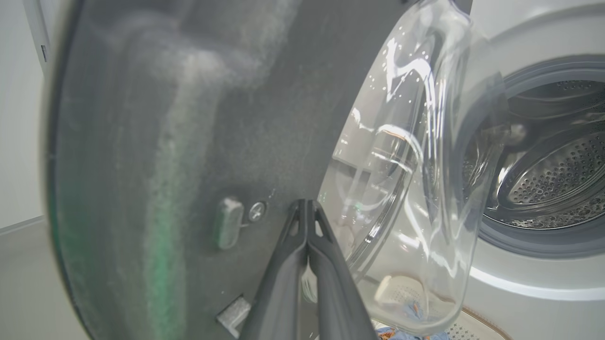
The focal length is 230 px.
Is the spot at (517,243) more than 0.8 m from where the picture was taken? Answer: Nope.
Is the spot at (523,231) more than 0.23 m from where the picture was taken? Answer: Yep.
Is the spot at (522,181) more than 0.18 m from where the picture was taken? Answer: Yep.
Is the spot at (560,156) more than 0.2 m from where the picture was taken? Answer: Yep.
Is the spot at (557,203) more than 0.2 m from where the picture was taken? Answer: Yep.
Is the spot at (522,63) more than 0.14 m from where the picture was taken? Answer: Yep.
